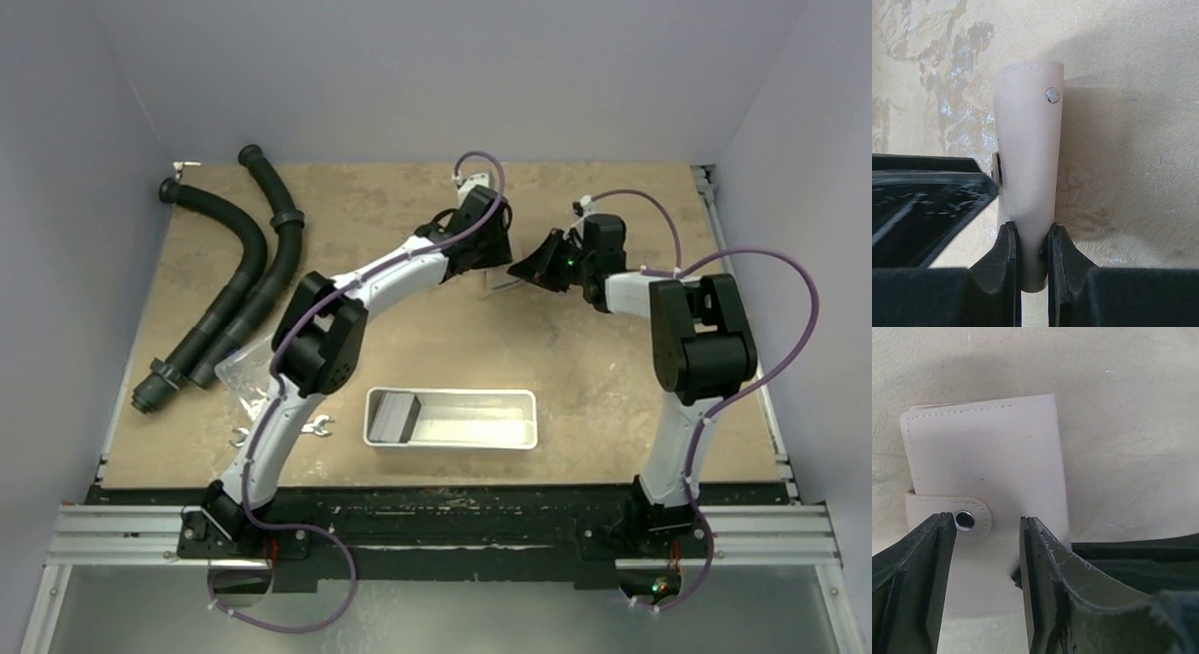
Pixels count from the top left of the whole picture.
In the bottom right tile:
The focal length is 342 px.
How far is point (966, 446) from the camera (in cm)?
15.6
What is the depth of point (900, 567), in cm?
8.5
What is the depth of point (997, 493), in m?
0.158
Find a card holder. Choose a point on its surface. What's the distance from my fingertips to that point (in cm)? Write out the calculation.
Where the fingertips would meet: pixel (985, 522), depth ≈ 14.8 cm
Card holder: pixel (987, 456), depth ≈ 15.6 cm
Forward = object depth − fingertip depth = 15.6 − 14.8 = 0.8 cm
Right of the fingertips ≈ 0.1 cm
Down from the fingertips ≈ -2.9 cm
Distance = √(forward² + right² + down²) = √(0.8² + 0.1² + (-2.9)²) = 3.0 cm
